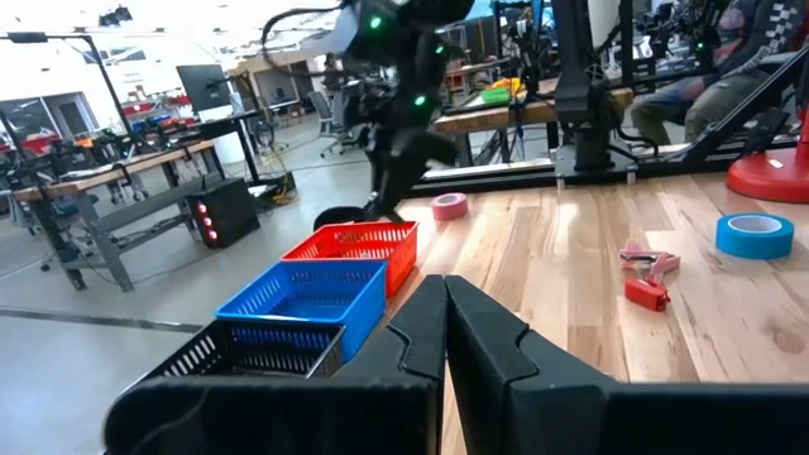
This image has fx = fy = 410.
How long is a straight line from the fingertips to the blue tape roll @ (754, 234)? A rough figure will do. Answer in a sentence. From the end effector fingertips to the blue tape roll @ (754, 234) it is 43 cm.
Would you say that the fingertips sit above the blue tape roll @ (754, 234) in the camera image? No.
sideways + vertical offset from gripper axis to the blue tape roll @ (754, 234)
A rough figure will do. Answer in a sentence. The alignment correction needed for the blue tape roll @ (754, 234) in the gripper's own frame is 33 cm to the right and 8 cm down.
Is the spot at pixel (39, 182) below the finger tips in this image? No.
